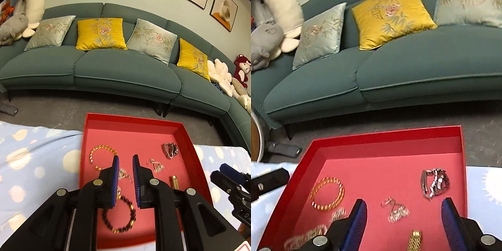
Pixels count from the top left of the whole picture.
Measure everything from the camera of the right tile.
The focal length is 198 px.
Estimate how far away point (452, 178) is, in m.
0.247
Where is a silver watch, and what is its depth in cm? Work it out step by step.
Position in the image: (435, 183)
Opposite edges: (421, 186), (449, 179)
Span in the image = √((449 − 421)² + (186 − 179)²) = 29 px
Real span ≈ 3.6 cm
Depth = focal length × real span ÷ span in the image = 198 × 3.6 ÷ 29 = 24.6 cm
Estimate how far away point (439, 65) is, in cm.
63.9
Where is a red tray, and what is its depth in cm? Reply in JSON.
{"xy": [390, 137], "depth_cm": 27.9}
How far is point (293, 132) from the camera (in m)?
1.329
